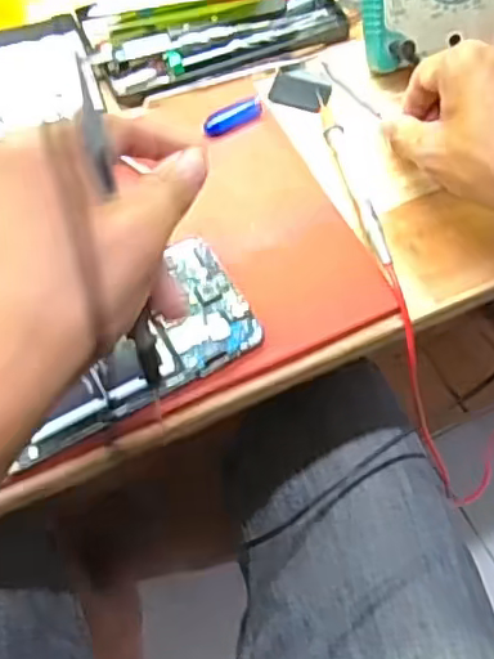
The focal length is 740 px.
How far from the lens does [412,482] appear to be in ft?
1.707

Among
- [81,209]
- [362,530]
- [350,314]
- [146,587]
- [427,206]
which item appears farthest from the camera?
[146,587]

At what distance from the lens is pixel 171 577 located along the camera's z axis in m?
0.867

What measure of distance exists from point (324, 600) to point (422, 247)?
0.237 metres

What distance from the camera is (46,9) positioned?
53.6cm

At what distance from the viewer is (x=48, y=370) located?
229 millimetres

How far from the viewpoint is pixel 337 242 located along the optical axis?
0.426m

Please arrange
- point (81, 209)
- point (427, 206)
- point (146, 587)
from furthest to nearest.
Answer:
point (146, 587) → point (427, 206) → point (81, 209)

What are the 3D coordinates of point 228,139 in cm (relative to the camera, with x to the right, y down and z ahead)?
(-1.2, -12.1, 46.3)

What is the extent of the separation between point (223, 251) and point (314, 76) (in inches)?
6.42

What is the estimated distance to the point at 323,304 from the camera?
0.411 m

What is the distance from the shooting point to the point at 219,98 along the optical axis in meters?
0.484

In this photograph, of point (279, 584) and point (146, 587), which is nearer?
point (279, 584)

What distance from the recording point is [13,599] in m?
0.450

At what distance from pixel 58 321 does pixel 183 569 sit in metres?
0.701

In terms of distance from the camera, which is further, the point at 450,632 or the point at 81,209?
the point at 450,632

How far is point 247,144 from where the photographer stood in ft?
1.518

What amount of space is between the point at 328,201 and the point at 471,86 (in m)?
0.104

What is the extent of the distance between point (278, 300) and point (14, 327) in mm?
204

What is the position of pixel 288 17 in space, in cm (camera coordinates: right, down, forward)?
(2.9, -21.9, 51.0)

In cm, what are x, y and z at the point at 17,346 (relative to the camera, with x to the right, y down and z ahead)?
(-7.1, 0.5, 22.6)

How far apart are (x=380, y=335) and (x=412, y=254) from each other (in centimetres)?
6.0

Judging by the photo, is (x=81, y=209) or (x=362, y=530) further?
(x=362, y=530)
